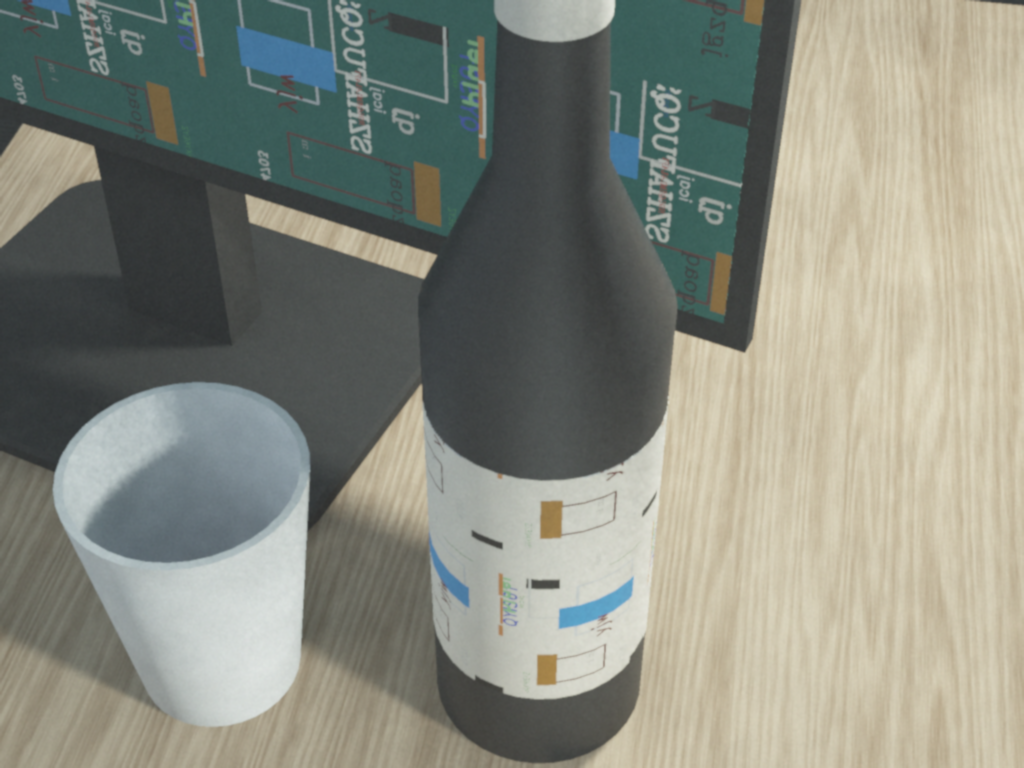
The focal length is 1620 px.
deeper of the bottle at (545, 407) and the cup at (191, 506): cup
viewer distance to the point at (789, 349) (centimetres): 73.2
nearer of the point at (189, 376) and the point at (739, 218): point at (739, 218)
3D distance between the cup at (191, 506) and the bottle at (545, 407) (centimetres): 19.6
